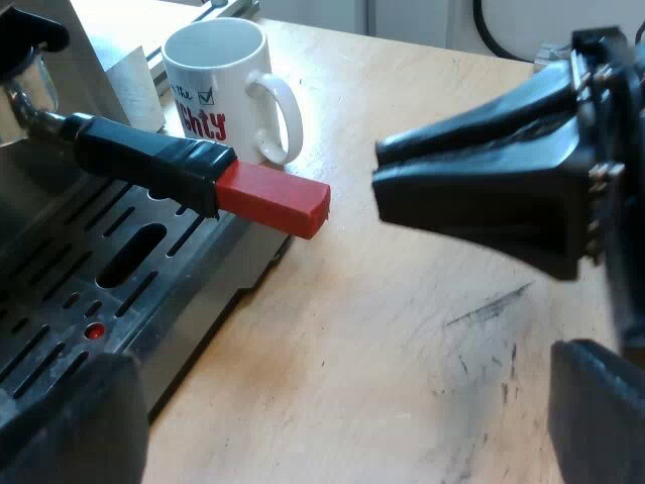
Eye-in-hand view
**Which one is more distant from the lens: the surface at <75, 125> or the surface at <506, 222>? Use a full sentence.**
Checking the surface at <75, 125> against the surface at <506, 222>, the farther from the camera turns out to be the surface at <75, 125>.

**Please tell me the depth of the surface at <619, 193> as seen from the camera. No need to be exact. Use a full sentence.**
The distance from the camera to the surface at <619, 193> is 18 centimeters.

**Where along the depth axis is the surface at <192, 118>, counting from the camera? No need to be exact. Answer in a sentence.**
The distance between the camera and the surface at <192, 118> comes out to 49 centimeters.

**Give me the depth of the surface at <590, 463>. No need to be exact. Use a full sentence.**
Relative to the camera, the surface at <590, 463> sits at a depth of 10 centimeters.

**depth of the surface at <215, 412>
No need to be exact. Use a full sentence.**
The camera sees the surface at <215, 412> at a depth of 35 centimeters.

**How far back from the lens is the surface at <453, 215>? No need to be exact. Use a full sentence.**
The range from the camera to the surface at <453, 215> is 21 centimeters.

